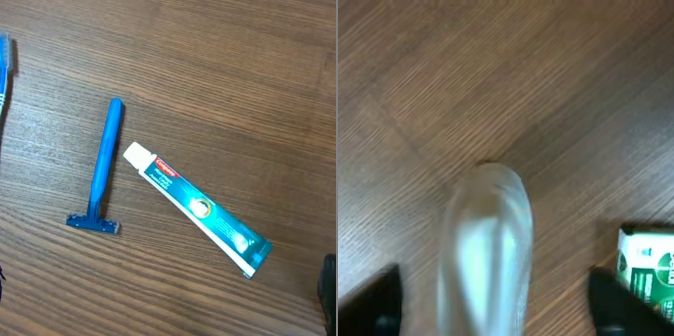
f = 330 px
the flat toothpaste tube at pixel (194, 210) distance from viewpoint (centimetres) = 26.4
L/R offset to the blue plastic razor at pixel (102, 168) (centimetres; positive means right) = -4.8
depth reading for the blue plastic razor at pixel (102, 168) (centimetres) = 27.3
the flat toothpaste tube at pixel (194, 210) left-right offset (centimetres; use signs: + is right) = 2.7
